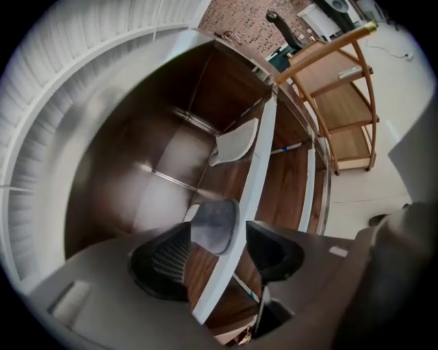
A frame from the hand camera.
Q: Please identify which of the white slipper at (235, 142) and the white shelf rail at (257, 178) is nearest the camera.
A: the white shelf rail
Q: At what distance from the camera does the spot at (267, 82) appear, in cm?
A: 24.0 cm
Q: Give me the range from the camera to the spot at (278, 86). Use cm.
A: 23.2 cm
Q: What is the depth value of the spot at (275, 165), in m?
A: 0.533 m
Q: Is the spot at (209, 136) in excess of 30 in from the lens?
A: no
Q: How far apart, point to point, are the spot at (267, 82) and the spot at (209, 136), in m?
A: 0.410 m
